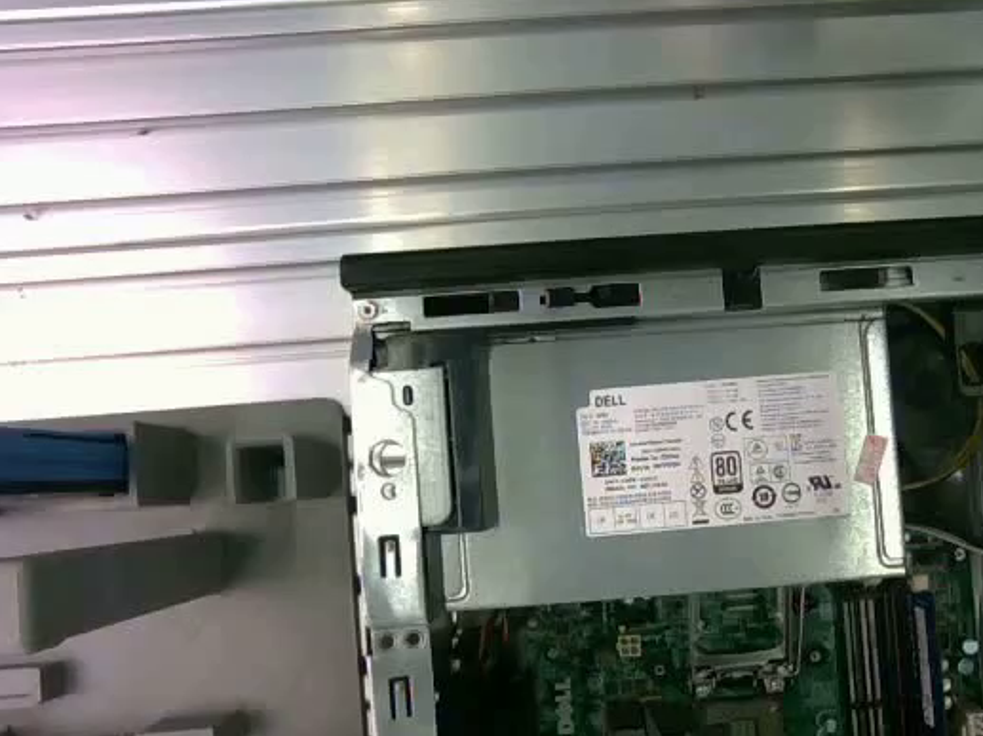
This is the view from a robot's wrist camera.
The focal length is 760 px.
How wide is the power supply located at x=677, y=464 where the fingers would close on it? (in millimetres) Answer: about 108 millimeters
